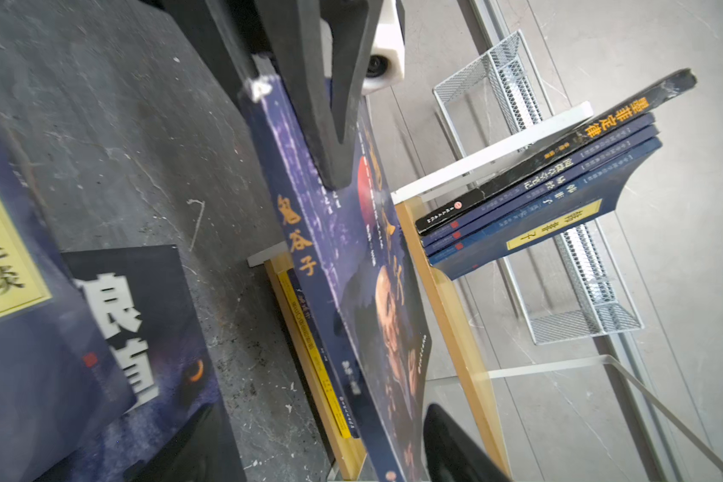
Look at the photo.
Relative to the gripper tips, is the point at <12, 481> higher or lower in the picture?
The point at <12, 481> is lower in the picture.
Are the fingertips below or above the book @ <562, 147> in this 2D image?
The fingertips appear below the book @ <562, 147> in the 2D image.
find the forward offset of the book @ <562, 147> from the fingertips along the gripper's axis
Something like 18.4cm.
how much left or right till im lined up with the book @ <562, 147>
My estimate is 19.2cm right.
